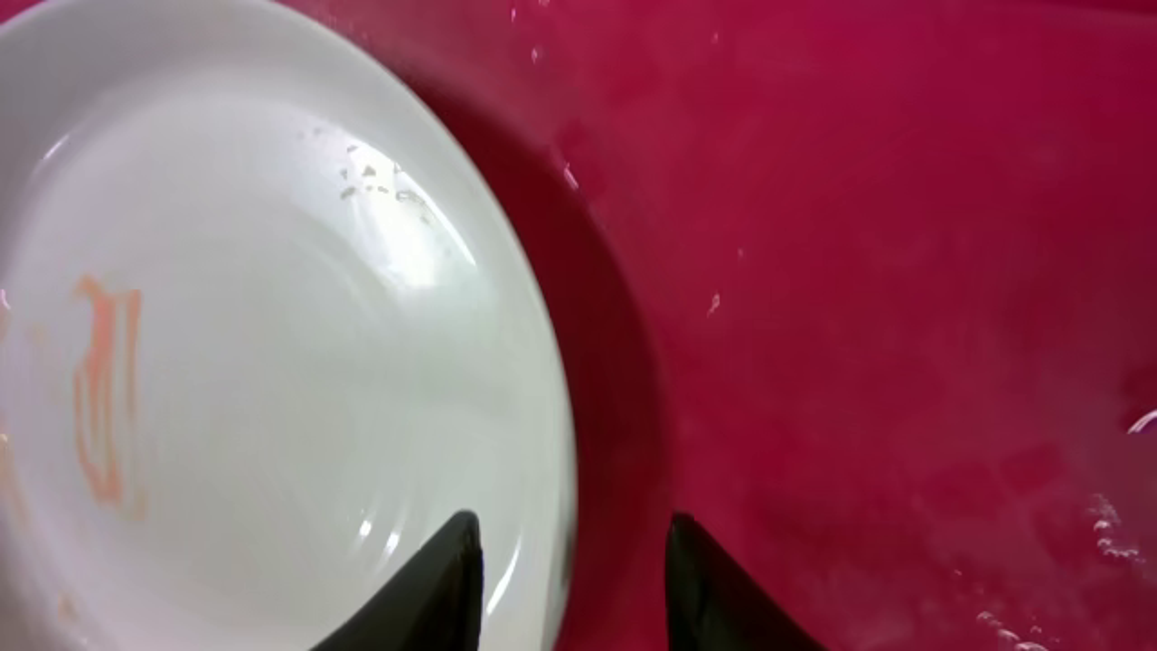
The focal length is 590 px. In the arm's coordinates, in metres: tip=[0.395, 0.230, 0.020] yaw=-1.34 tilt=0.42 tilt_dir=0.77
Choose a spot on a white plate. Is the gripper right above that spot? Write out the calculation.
White plate: pixel (282, 387)
Going straight down, the gripper lands at: (600, 486)
Offset right in the picture ≈ -0.074 m
Offset up in the picture ≈ 0.016 m
Picture right, in the arm's axes = (cos(yaw), sin(yaw)) = (cos(-1.34), sin(-1.34)) = (0.229, -0.973)
Picture up, in the arm's axes = (-sin(yaw), cos(yaw)) = (0.973, 0.229)
Move = offset right * picture right + offset up * picture up = -0.074 * (0.229, -0.973) + 0.016 * (0.973, 0.229) = (-0.001, 0.076) m
Target = tip + move = (0.395, 0.230) + (-0.001, 0.076) = (0.394, 0.306) m
Distance to move = sqrt((-0.001)^2 + 0.076^2) = 0.076 m
Lined up (within 0.02 m)? 0.076 >= 0.02, so no
